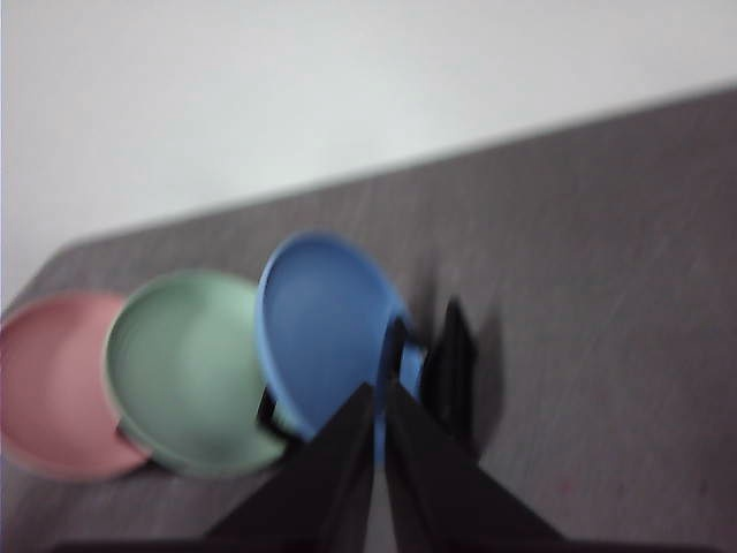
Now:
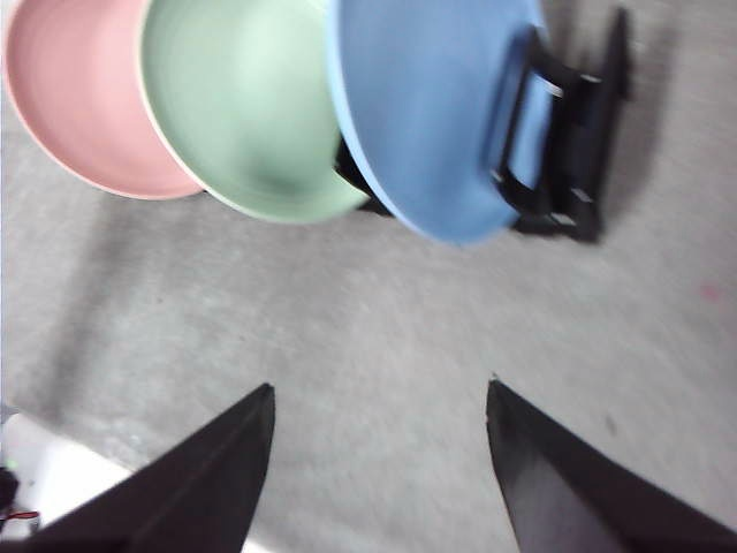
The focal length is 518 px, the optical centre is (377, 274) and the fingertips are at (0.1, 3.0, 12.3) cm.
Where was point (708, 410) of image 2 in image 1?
out of view
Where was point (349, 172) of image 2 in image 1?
[270, 422]
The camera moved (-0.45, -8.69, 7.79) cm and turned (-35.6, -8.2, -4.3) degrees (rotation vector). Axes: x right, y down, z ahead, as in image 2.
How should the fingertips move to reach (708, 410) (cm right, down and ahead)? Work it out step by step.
Same point in image 1: out of view, so can't triangulate
Depth ≈ 29.8 cm
Right of the camera = (x − centre x) × depth ÷ focal length = (708 − 377) × 29.8 ÷ 518 = 19.0 cm
Down from the camera = (y − centre y) × depth ÷ focal length = (410 − 274) × 29.8 ÷ 518 = 7.8 cm
Offset = (right, down, depth) − fingertips = (19.0, 7.8, 29.8) − (0.1, 3.0, 12.3) = (18.9, 4.8, 17.5) cm
Between the fingers? no
